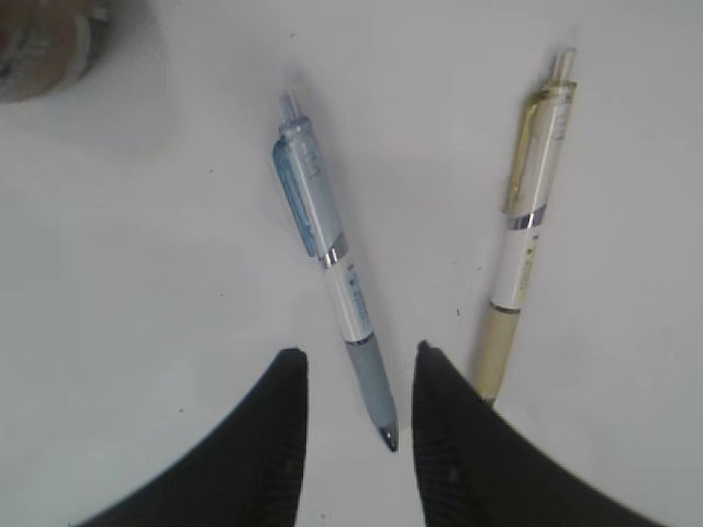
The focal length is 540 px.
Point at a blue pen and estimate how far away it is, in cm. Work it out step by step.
Position in the image: (331, 265)
Edges: (282, 115), (394, 450)
Span in the image = sqrt((394 - 282)^2 + (450 - 115)^2) = 353 px
Actual span: about 14.1 cm
Distance from the camera = focal length * actual span / span in the image = 540 * 14.1 / 353 = 21.6 cm
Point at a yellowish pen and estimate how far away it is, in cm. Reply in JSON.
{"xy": [526, 235], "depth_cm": 19.9}
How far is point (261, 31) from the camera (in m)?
0.18
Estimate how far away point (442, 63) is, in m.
0.18
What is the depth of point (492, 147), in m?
0.20
